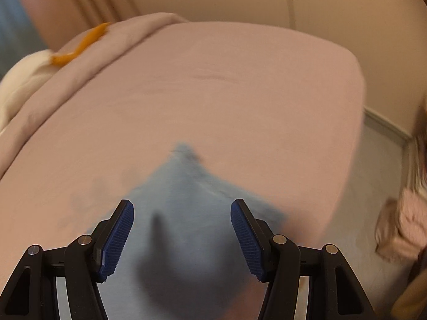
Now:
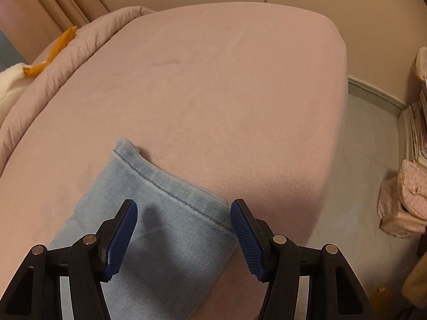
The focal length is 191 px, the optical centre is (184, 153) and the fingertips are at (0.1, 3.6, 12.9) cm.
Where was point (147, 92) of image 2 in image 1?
[193, 101]
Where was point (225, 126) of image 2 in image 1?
[269, 142]
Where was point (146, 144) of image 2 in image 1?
[197, 149]
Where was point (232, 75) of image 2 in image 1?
[273, 97]
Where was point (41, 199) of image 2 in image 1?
[70, 188]
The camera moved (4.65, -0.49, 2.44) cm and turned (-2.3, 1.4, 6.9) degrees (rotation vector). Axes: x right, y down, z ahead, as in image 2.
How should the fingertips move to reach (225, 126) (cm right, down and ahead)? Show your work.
Same point in image 1: (269, 142)
Lens distortion: too large to triangulate
Depth ≈ 16.4 cm
Right of the camera ≈ 3.7 cm
Down from the camera ≈ -2.3 cm
Offset = (right, down, depth) - fingertips = (3.7, -2.3, 16.4) - (0.1, 3.6, 12.9) = (3.6, -5.9, 3.5) cm
Between the fingers? no
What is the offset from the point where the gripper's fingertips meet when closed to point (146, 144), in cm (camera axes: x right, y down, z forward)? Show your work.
Same point in image 1: (197, 149)
Lens distortion: small
Corrected for the turn = (197, 149) rotated by (2.3, -1.4, -6.9) degrees = (191, 140)
Parallax in x = 191 - 146 = 45 px
Pixels from centre = 191 - 184 = 7 px
Depth = (focal length * move right - pixels from centre * move ahead) / parallax = (191 * 4.65 - 7 * 2.44) / 45 = (888.15 - 17.08) / 45 = 871.07 / 45 = 19.4 cm
Right of the camera ≈ -4.0 cm
Down from the camera ≈ -1.0 cm
Offset = (right, down, depth) - fingertips = (-4.0, -1.0, 19.4) - (0.1, 3.6, 12.9) = (-4.1, -4.6, 6.5) cm
Between the fingers? no
